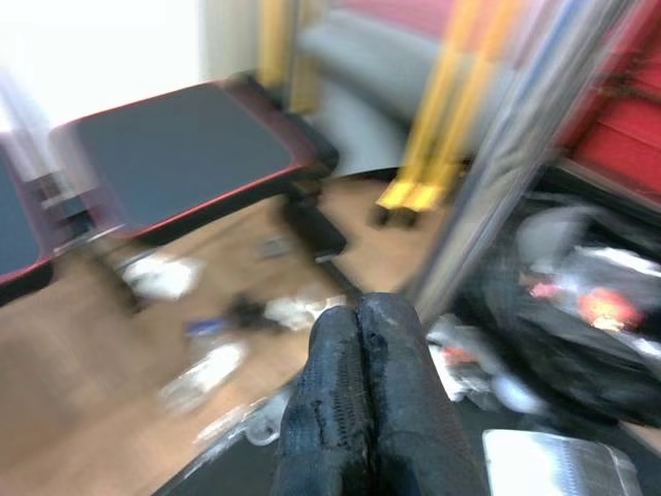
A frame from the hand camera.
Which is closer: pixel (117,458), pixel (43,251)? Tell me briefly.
Looking at pixel (117,458) and pixel (43,251), the camera sits closer to pixel (43,251).
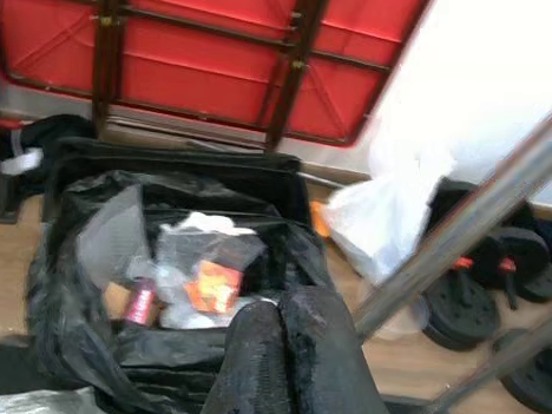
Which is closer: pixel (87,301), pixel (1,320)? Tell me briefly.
Looking at pixel (87,301) and pixel (1,320), the camera sits closer to pixel (87,301).
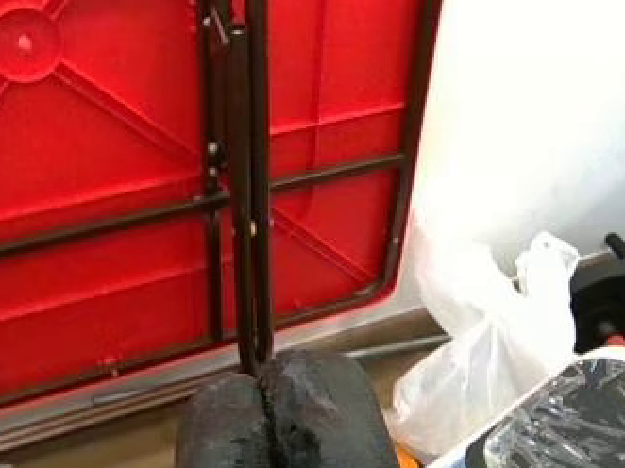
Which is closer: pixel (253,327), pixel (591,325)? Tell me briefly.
Looking at pixel (253,327) and pixel (591,325), the camera sits closer to pixel (253,327).
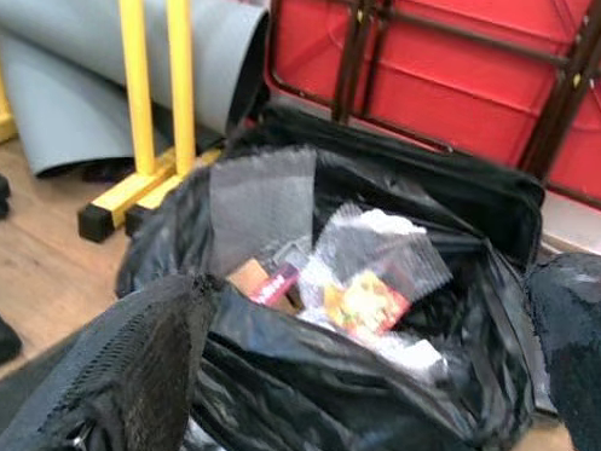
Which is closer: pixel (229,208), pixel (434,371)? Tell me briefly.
Looking at pixel (229,208) and pixel (434,371), the camera sits closer to pixel (434,371).
